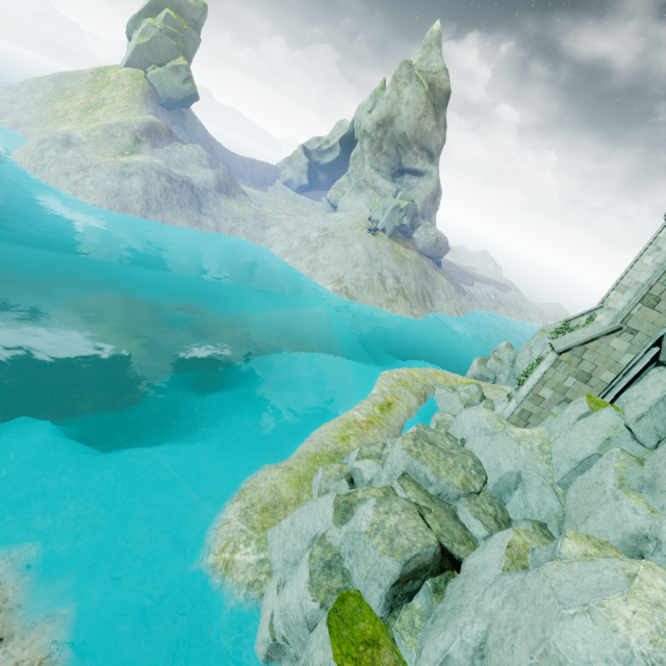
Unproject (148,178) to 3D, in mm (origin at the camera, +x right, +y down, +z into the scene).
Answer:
(-19379, -16213, 34938)

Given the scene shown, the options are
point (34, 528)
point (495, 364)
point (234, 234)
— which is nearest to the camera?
point (34, 528)

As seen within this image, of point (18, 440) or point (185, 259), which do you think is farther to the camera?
point (185, 259)

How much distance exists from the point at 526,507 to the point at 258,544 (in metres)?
8.84

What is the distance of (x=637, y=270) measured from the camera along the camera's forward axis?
1636cm

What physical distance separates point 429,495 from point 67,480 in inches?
479

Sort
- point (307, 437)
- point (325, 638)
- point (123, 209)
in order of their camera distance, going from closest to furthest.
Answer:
point (325, 638)
point (307, 437)
point (123, 209)

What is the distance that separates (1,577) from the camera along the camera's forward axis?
28.0 ft

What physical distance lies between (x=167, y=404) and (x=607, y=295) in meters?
24.6

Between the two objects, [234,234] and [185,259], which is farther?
[234,234]

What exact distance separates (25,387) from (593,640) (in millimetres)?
25539

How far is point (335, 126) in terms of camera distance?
67688 millimetres

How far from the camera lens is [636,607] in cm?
496

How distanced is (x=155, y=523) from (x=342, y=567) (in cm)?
671

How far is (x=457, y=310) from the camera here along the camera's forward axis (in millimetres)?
48688

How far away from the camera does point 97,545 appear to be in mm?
10078

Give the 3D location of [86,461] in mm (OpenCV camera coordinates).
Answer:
(-9105, 4755, 12320)

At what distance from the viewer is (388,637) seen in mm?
7770

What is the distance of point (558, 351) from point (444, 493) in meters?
6.82

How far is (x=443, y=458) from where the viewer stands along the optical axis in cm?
1155

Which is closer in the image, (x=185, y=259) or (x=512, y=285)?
(x=185, y=259)

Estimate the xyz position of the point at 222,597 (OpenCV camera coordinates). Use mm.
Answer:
(-3357, 8021, 10086)

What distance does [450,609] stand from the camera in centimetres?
773
